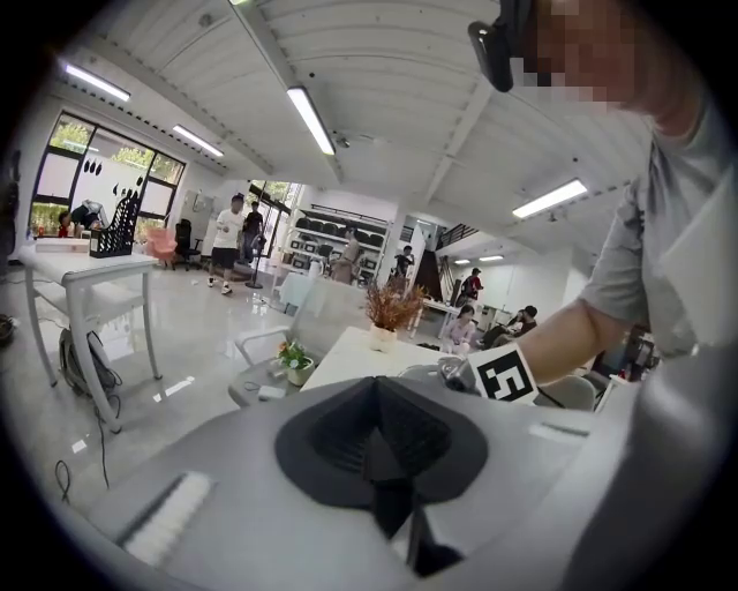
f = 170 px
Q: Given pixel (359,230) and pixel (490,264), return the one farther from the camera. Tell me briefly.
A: That's pixel (490,264).
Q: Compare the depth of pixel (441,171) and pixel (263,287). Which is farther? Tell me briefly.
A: The more distant is pixel (263,287).
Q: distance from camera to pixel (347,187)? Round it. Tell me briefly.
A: Depth: 3.5 meters.
